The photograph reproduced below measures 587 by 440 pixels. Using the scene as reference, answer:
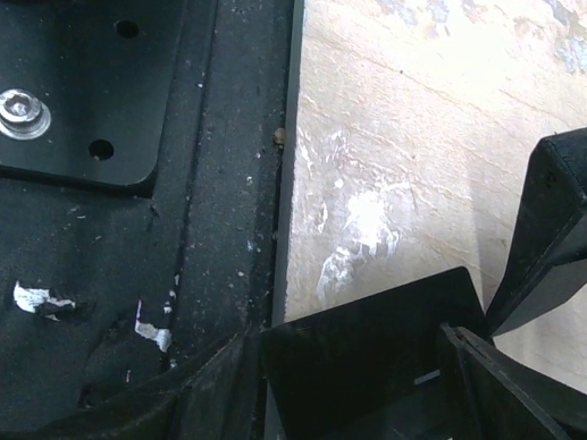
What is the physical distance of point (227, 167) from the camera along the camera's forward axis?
0.186 metres

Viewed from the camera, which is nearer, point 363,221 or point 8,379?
point 8,379

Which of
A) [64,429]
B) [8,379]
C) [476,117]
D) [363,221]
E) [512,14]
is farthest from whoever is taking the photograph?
[512,14]

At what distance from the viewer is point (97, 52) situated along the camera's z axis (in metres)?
0.154

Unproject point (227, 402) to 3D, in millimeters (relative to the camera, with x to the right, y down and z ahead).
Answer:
(-14, 39, 106)

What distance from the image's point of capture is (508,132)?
0.210m

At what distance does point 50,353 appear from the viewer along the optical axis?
135mm

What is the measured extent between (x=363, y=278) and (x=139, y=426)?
0.109 metres

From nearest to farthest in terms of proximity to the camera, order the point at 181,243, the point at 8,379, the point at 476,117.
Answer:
the point at 8,379, the point at 181,243, the point at 476,117

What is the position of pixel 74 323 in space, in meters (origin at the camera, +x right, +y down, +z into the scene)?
(-0.058, 0.028, 0.138)

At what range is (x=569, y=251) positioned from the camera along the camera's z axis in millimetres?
132

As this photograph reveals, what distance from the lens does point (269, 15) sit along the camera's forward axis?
0.210 m

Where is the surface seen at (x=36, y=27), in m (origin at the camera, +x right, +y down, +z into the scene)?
(-0.072, -0.055, 0.151)

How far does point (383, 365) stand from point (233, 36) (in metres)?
0.139

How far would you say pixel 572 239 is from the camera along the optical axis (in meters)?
0.127

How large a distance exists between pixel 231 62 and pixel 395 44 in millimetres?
68

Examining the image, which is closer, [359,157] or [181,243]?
[181,243]

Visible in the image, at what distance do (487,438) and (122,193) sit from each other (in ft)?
0.378

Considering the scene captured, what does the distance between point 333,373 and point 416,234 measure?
0.060 m

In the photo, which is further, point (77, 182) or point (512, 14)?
point (512, 14)

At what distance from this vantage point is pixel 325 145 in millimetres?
181

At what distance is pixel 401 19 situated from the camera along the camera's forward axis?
21.0 cm

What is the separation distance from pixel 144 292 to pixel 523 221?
0.113m
